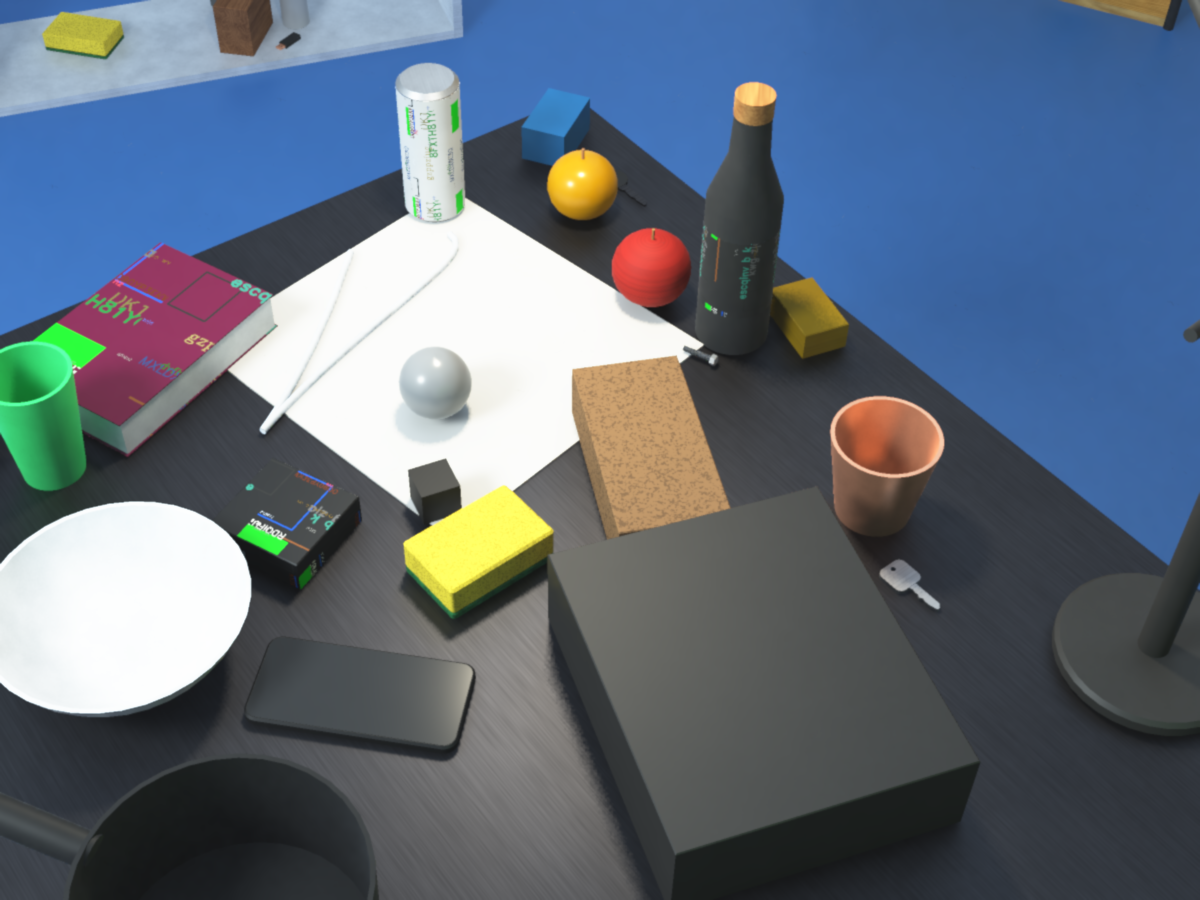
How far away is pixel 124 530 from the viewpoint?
1166 millimetres

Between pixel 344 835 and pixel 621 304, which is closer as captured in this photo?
pixel 344 835

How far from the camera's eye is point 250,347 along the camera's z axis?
134.4 centimetres

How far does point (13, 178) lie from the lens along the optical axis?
99.96 inches

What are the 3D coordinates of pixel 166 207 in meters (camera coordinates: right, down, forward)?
(-0.653, -0.365, 2.497)

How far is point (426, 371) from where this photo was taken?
49.32 inches

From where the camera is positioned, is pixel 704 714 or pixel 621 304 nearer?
pixel 704 714

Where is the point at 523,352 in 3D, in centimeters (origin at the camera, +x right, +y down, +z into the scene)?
(-6.2, -7.9, 134.7)

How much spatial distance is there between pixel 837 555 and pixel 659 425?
0.183 metres

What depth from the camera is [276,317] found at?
1371 millimetres

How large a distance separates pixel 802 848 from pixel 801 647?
0.421ft

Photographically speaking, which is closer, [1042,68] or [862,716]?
[862,716]

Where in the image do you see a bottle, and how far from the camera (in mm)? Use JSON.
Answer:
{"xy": [741, 232], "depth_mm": 1258}

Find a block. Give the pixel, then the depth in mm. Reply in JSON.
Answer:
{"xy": [555, 126], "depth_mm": 1507}

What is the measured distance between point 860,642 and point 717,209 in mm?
369

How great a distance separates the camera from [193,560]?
3.811ft

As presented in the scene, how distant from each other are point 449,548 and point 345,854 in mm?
245

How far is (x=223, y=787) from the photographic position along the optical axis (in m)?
0.987

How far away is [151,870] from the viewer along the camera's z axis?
1002 millimetres
